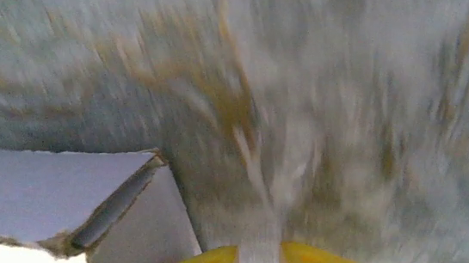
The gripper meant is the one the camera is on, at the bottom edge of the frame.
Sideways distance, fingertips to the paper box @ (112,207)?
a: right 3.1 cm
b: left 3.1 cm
b
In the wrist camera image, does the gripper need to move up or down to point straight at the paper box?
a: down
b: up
b
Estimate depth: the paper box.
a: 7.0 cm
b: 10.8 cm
a
